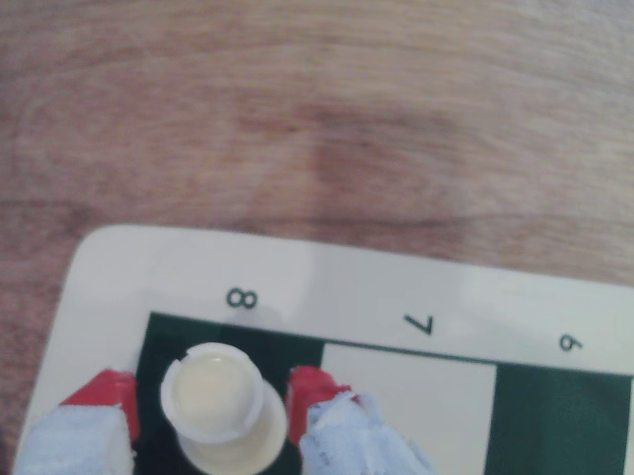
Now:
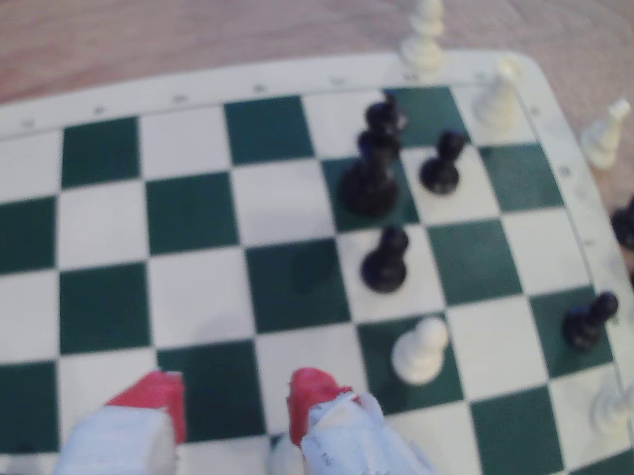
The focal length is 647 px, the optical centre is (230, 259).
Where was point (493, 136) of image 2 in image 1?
out of view
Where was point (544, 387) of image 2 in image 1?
out of view
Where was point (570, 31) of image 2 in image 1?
out of view
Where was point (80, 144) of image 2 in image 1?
[530, 418]
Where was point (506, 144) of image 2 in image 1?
out of view
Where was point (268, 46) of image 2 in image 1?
out of view
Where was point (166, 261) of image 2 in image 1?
out of view
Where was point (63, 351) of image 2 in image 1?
out of view
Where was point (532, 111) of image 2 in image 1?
out of view
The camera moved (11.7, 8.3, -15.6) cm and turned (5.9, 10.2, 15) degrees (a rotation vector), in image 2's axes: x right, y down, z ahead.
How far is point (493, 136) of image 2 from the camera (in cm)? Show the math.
Same point in image 1: out of view, so can't triangulate
Depth ≈ 27.4 cm
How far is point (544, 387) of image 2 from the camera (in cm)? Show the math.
Same point in image 1: out of view, so can't triangulate
Depth ≈ 21.7 cm
